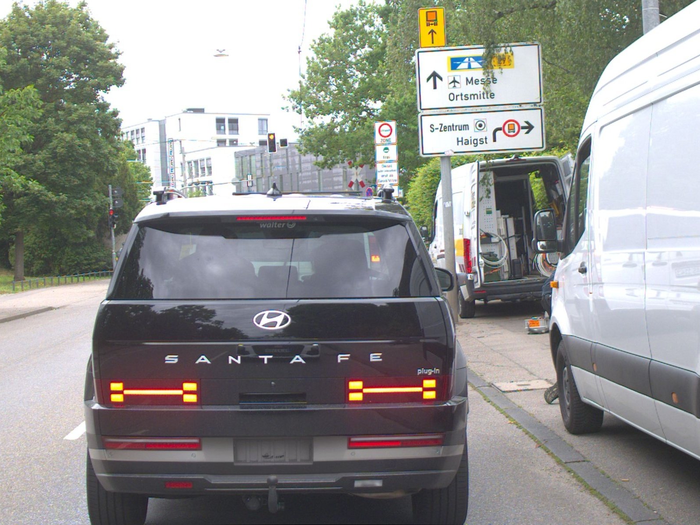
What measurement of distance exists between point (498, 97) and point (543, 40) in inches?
103

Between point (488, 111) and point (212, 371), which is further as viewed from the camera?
point (488, 111)

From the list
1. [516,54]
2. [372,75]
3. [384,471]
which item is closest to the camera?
[384,471]

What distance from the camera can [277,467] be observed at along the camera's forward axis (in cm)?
668

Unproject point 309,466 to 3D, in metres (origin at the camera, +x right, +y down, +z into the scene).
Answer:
(-0.18, 0.90, 6.67)

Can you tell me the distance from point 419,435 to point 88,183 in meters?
54.9

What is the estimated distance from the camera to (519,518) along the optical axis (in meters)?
8.06

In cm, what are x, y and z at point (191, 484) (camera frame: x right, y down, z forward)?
(-70, 98, 663)

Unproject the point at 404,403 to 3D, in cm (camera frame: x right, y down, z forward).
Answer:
(25, 62, 668)

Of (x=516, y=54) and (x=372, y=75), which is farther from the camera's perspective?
(x=372, y=75)

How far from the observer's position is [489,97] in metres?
24.0

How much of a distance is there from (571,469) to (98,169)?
5213 cm

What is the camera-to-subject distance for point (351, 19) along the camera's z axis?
207 ft

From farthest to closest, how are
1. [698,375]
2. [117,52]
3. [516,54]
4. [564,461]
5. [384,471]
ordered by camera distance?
[117,52] > [516,54] > [564,461] > [698,375] > [384,471]

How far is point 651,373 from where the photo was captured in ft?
27.4

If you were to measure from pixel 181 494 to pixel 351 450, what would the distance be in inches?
31.2

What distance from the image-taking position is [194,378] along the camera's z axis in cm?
675

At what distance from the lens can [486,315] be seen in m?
25.3

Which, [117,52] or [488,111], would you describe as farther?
[117,52]

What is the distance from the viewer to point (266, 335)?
6.60m

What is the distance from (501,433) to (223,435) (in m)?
5.26

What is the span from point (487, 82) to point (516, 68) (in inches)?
20.7

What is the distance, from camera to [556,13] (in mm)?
23319
